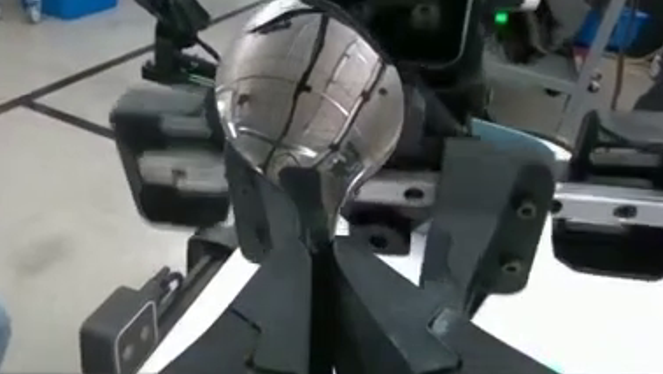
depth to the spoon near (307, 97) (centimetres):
10.9
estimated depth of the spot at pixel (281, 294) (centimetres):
7.9
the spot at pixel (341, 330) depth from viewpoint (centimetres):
9.0
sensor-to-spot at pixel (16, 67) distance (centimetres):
256.6
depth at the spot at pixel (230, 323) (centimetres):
6.9
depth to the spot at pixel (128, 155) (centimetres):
20.0
